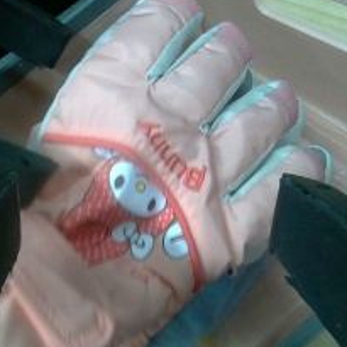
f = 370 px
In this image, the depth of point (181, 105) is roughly 0.14 m.
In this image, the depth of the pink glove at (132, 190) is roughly 0.13 m.
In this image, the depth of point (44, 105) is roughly 0.22 m.
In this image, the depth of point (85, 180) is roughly 0.13 m.
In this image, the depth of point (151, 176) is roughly 0.13 m.
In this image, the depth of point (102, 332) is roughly 0.12 m.
